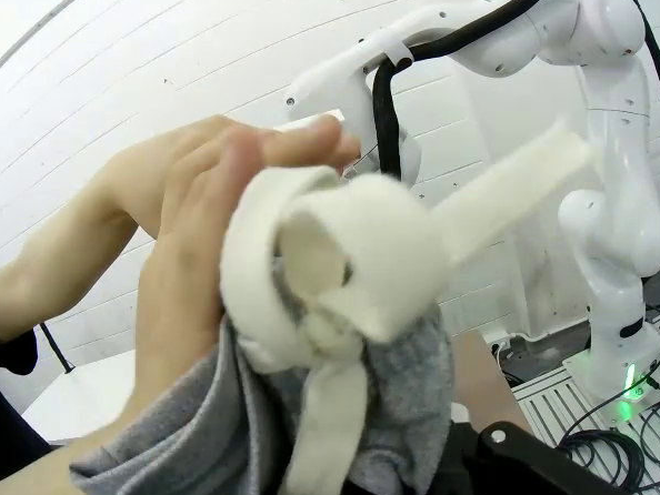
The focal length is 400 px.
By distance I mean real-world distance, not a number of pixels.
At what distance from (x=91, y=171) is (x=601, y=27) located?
6.281 feet

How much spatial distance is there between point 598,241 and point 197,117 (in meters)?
1.502

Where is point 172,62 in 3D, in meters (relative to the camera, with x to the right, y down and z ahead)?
(-0.657, -0.777, 1.476)

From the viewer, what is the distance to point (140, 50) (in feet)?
4.761

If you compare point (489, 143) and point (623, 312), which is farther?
point (489, 143)

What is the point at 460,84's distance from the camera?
1.448m

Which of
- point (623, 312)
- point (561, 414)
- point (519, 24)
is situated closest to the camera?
point (519, 24)

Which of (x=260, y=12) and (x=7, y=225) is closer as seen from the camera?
(x=260, y=12)

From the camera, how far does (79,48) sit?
56.25 inches

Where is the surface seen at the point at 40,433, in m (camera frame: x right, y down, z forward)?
(-1.034, 0.654, 1.054)

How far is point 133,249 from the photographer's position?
172.5 centimetres

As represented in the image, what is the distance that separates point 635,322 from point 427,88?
1.197 m

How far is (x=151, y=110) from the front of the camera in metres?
1.536

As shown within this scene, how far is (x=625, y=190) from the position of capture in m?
0.470

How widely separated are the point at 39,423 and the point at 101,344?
809 mm

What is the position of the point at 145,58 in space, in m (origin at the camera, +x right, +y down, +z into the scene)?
(-0.790, -0.813, 1.465)

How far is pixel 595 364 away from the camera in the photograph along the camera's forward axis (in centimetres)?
62.5

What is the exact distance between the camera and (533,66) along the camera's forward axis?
55.08 inches

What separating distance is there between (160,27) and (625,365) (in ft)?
6.228

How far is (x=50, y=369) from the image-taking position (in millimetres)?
1965

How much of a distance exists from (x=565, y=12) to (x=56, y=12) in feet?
6.691

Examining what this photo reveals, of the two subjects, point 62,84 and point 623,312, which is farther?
point 62,84

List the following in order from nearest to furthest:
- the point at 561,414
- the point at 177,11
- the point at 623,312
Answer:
1. the point at 623,312
2. the point at 561,414
3. the point at 177,11
